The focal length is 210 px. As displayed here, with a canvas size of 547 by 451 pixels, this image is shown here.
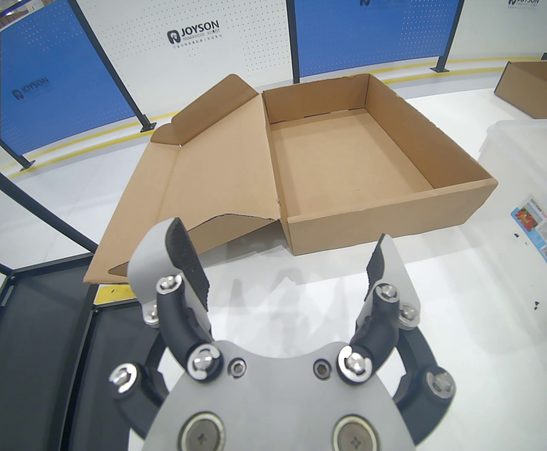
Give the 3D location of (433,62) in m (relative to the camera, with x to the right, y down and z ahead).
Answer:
(1.491, -1.502, 1.708)

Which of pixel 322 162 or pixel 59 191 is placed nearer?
pixel 322 162

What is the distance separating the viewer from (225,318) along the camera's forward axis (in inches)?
8.75

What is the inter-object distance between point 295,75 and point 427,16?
113.7 cm

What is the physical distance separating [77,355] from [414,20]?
2642mm

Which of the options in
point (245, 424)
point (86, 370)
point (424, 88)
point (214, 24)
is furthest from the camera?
point (424, 88)

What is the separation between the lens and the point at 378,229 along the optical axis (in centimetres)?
22.3

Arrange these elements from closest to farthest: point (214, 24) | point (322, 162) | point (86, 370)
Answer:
point (322, 162) → point (86, 370) → point (214, 24)

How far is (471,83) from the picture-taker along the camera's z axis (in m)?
1.534

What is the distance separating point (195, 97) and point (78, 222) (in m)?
1.288

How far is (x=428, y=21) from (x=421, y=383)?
248.7 cm

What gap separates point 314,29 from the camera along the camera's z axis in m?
1.430

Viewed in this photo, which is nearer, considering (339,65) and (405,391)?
(405,391)

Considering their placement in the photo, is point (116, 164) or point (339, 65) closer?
point (116, 164)

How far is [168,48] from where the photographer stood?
1.375 m

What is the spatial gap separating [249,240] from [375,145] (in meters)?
0.268

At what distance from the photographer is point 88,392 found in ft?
1.225

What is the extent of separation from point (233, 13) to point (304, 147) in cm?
164.0

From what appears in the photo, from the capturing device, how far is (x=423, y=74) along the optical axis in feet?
5.519

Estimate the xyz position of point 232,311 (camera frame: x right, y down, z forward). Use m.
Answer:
(-0.043, 0.094, 0.225)

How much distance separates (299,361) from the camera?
6.3cm

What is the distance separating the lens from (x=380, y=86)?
35.2cm

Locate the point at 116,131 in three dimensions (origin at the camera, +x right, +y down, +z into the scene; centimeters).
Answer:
(-132.7, -81.2, 168.4)
